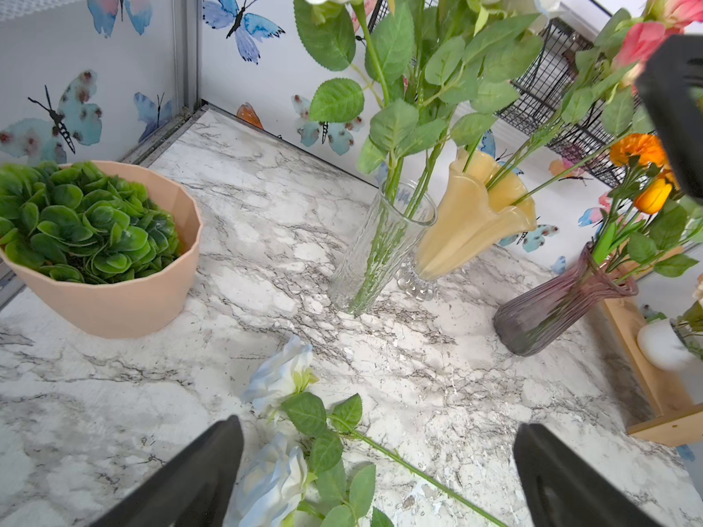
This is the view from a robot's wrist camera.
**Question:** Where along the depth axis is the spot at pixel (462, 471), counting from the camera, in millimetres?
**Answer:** ~375 mm

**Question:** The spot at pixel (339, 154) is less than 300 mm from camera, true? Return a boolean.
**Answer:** false

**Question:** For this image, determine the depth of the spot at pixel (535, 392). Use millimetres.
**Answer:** ~499 mm

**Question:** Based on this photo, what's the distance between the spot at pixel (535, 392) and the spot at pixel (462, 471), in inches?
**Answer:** ~8.8 in

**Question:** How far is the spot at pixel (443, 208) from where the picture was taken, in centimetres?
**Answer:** ~41.2 cm

